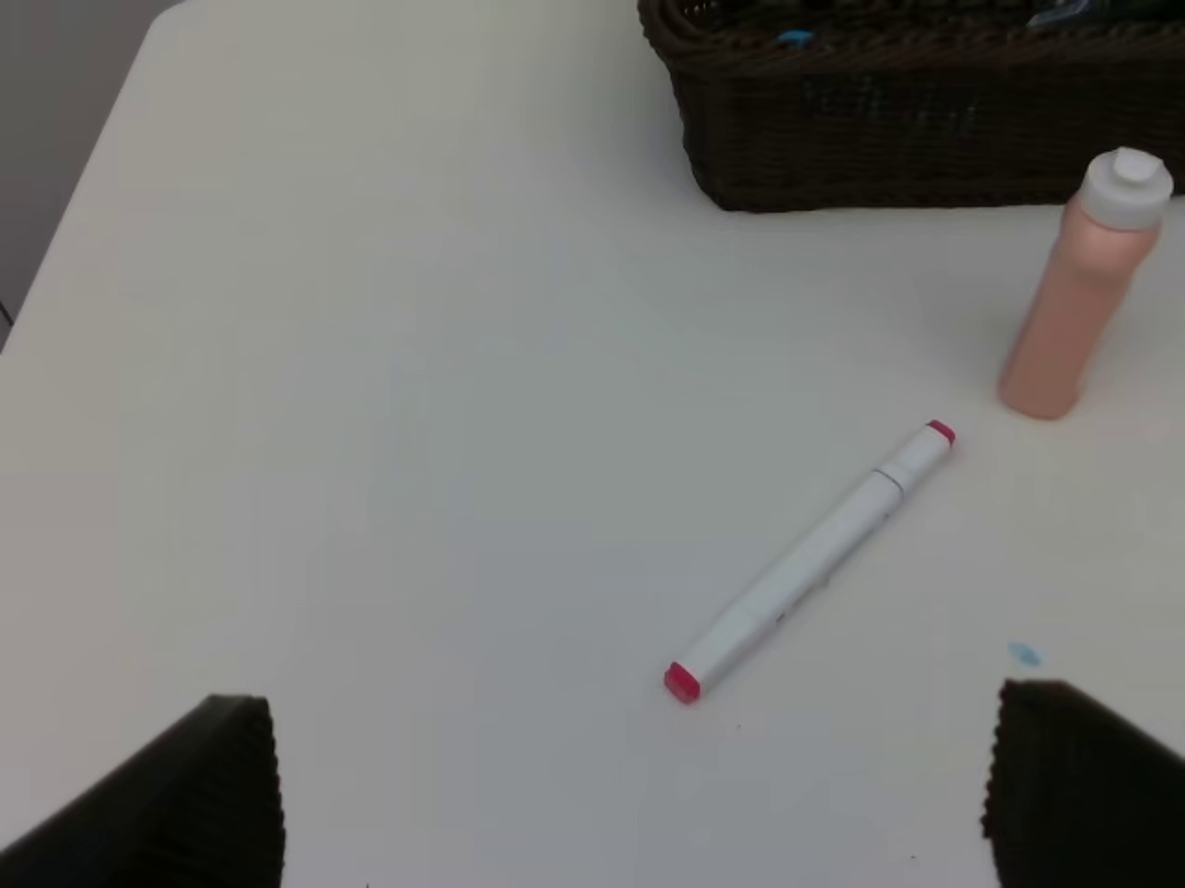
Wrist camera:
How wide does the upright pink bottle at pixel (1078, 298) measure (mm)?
roughly 30 mm

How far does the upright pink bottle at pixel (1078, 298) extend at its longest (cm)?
roughly 11.3 cm

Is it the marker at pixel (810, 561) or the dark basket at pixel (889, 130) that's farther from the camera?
the dark basket

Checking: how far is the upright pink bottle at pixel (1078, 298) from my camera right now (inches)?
roughly 16.5 in

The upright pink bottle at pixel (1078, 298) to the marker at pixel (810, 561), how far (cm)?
roughly 13.9 cm

